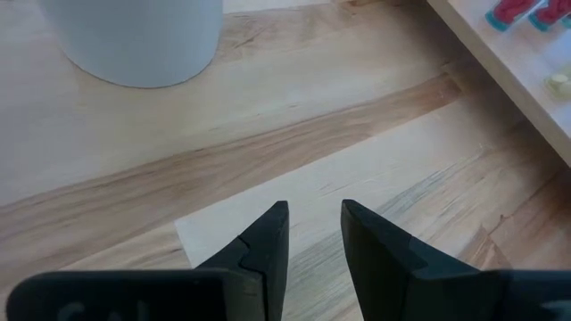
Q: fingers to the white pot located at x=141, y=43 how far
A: 4.4 inches
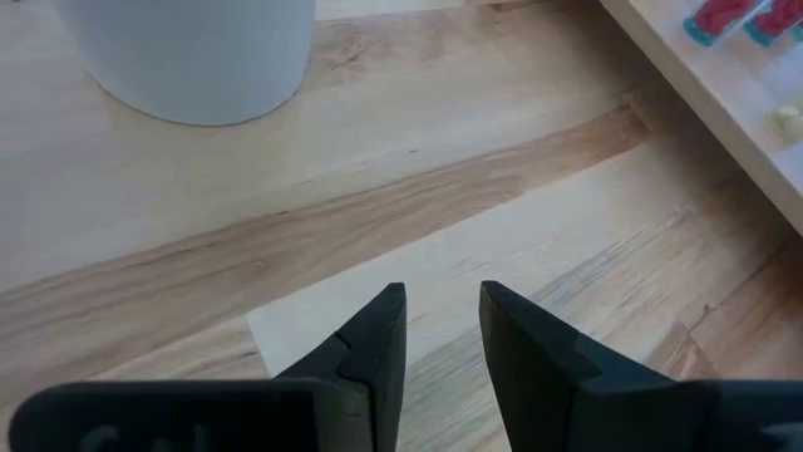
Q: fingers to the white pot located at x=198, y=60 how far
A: 4.4 inches
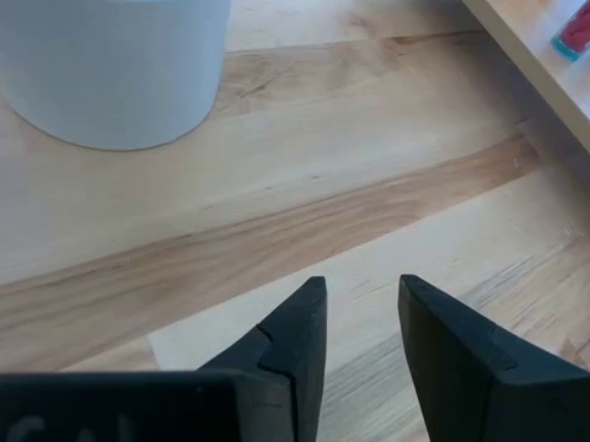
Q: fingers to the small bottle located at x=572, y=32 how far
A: 9.7 inches
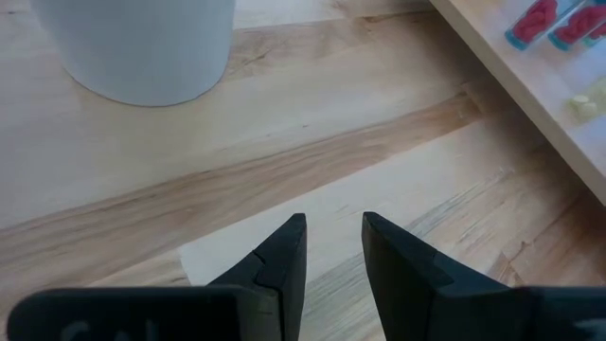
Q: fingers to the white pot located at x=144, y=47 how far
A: 4.3 inches
